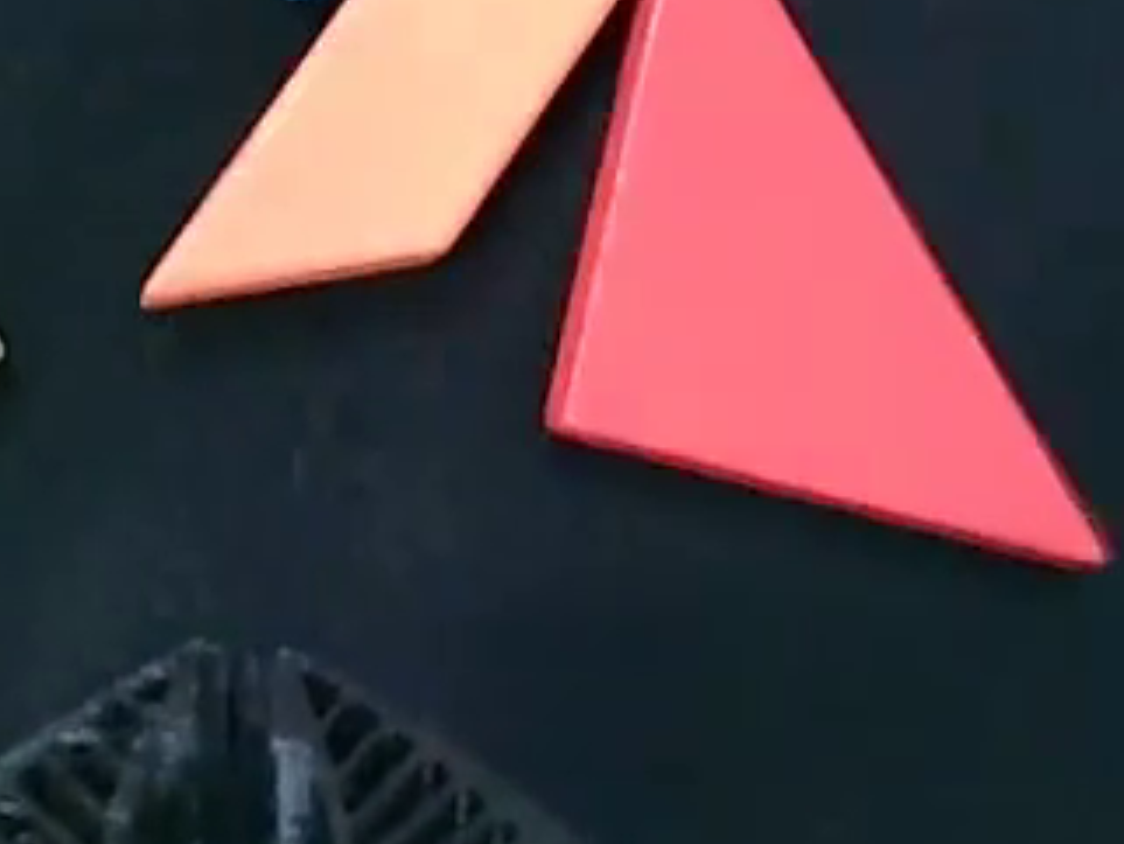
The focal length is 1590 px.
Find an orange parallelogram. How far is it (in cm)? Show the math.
Position in the image: (400, 99)
Opposite edges: (313, 47), (499, 178)
Apparent size = √((499 - 313)² + (178 - 47)²) = 228 px
Physical size ≈ 2.5 cm
Distance from the camera = focal length · physical size / apparent size = 1590 · 2.5 / 228 = 17.4 cm
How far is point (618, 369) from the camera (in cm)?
18.2
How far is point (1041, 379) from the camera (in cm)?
19.0
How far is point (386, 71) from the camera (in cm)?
17.7
